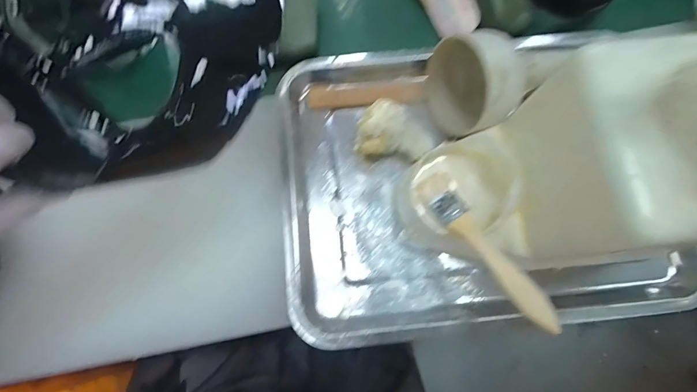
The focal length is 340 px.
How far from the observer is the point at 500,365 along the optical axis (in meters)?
1.054

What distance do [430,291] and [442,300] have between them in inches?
0.55

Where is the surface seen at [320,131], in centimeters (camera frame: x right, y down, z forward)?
(-3.0, -7.0, 37.5)

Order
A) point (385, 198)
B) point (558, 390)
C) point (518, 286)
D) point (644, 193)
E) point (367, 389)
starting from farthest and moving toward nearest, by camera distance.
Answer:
point (558, 390), point (367, 389), point (385, 198), point (518, 286), point (644, 193)

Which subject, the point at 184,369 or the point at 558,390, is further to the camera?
the point at 558,390

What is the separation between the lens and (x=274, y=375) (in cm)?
44.3

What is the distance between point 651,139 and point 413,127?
187mm

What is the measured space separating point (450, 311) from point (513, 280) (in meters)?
0.090

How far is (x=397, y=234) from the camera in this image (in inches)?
13.53

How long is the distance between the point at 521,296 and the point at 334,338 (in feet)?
0.514

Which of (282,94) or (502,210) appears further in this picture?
(282,94)

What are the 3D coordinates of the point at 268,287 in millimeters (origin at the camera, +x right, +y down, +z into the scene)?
(-78, 89, 336)

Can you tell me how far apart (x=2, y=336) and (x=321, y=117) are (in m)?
0.375

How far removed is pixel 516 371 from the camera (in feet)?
3.384

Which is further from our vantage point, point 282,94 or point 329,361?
point 329,361

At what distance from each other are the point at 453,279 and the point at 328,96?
23.3 cm

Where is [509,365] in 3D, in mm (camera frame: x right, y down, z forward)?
(488, 512, 1043)

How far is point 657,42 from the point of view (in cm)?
20.9

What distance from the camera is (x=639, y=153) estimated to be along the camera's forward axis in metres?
0.200

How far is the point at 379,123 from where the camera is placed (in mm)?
338

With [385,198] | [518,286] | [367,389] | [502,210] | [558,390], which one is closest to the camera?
[518,286]

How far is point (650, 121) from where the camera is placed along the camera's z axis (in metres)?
0.202

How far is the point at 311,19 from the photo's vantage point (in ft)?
1.440
